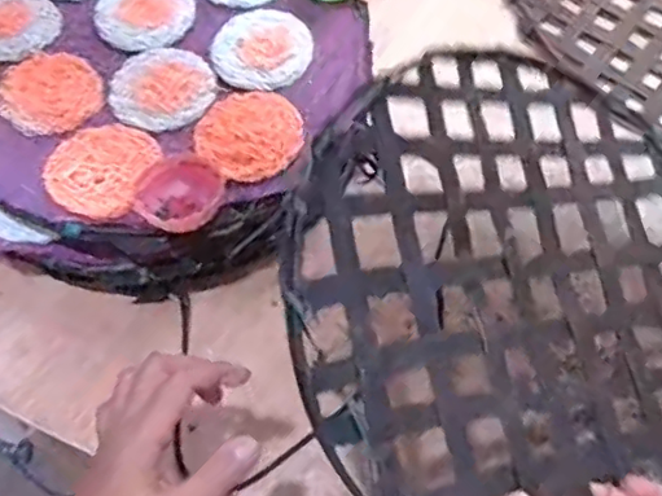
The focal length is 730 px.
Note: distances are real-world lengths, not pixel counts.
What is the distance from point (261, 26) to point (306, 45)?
0.140ft

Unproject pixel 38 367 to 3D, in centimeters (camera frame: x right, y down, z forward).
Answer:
(-20.8, 8.4, 53.3)

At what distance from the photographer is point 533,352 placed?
46.0 centimetres

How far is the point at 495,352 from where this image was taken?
1.470ft

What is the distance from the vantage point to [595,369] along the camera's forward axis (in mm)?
475

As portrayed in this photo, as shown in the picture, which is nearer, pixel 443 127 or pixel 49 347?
pixel 443 127

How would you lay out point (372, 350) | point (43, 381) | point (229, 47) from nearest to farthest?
point (372, 350) → point (43, 381) → point (229, 47)

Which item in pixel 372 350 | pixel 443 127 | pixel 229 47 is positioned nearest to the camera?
pixel 372 350

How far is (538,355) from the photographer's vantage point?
46.1 cm

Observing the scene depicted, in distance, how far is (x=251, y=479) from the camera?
49.9 centimetres

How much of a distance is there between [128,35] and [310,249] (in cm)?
30.8

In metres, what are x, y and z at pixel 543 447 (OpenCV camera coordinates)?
(0.127, 0.118, 0.439)

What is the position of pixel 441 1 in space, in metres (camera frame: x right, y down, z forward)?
(0.113, -0.252, 0.728)

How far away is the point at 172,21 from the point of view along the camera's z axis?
0.615 meters

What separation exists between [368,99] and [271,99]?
0.137 meters

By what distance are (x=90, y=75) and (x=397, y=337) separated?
0.338 metres

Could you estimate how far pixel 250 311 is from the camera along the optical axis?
1.840ft

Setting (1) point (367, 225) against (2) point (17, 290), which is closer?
(1) point (367, 225)

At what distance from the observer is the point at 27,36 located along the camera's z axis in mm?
608

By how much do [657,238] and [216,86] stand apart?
356mm

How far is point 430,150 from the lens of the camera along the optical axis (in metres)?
0.469

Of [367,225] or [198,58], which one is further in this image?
[198,58]

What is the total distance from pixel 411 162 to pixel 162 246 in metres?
0.190
